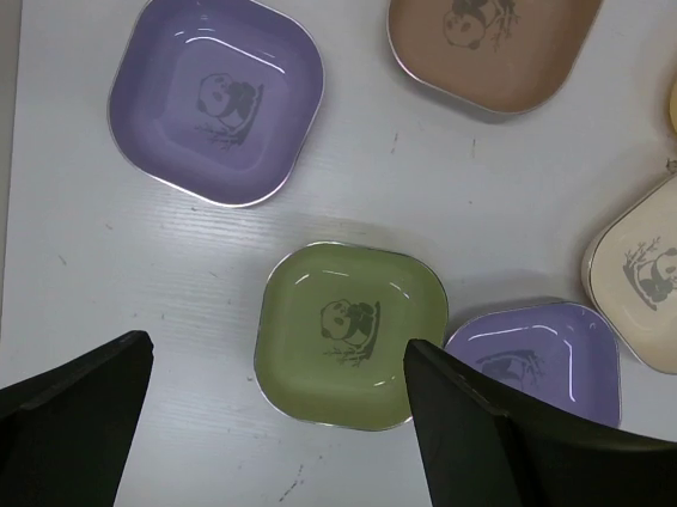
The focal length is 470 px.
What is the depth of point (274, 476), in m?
0.41
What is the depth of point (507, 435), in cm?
7.7
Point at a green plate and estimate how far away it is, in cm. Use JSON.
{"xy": [343, 305], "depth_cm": 39.1}
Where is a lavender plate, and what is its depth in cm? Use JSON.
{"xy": [553, 352], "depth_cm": 39.9}
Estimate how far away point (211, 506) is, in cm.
41.6
